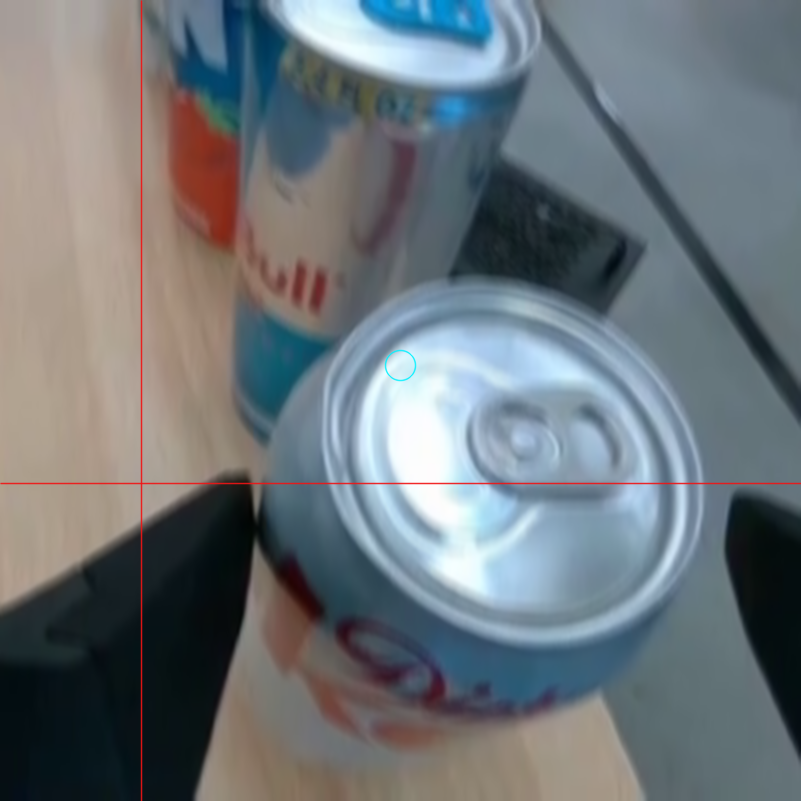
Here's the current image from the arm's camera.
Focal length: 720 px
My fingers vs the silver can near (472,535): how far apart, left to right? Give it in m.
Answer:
0.006 left
